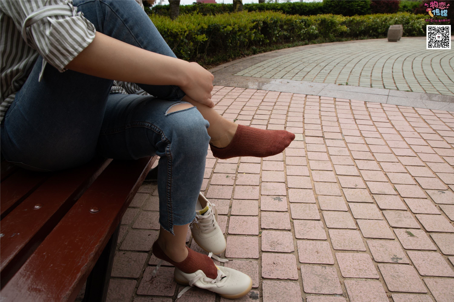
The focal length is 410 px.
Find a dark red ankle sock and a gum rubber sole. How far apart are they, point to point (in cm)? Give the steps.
Dark red ankle sock: pixel (254, 143), depth ≈ 109.8 cm
Gum rubber sole: pixel (221, 295), depth ≈ 104.7 cm
Offset across the image ≈ 39.8 cm
Depth offset = 109.8 − 104.7 = 5.1 cm
Distance = √(offset across the image² + depth offset²) = √(39.8² + 5.1²) = 40.1 cm
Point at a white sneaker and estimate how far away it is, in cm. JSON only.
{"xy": [218, 285], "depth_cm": 102.9}
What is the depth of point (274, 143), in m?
1.11
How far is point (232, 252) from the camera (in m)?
1.19
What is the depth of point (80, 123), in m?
0.85
